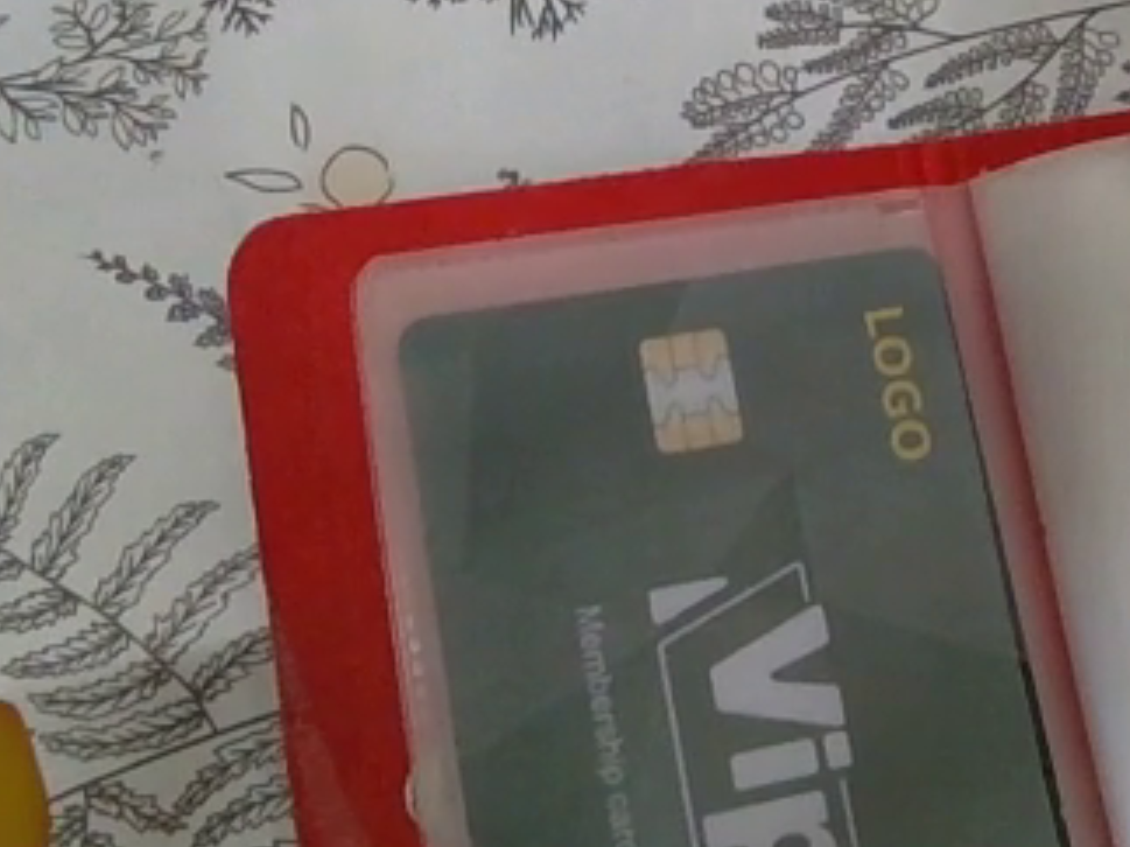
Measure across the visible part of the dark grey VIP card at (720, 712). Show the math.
Actual span ≈ 5.3 cm
Endpoints: (461, 751), (1022, 668)
Span in pixels = sqrt((1022 - 461)^2 + (751 - 668)^2) = 567 px
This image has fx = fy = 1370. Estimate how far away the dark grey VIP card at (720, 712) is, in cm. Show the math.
Distance = focal length * actual span / span in pixels = 1370 * 5.3 / 567 = 12.8 cm
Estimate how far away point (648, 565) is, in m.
0.127
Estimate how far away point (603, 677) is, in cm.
12.4
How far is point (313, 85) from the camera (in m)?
0.147
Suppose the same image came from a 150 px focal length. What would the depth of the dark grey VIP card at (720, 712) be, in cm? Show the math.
Distance = focal length * actual span / span in pixels = 150 * 5.3 / 567 = 1.4 cm
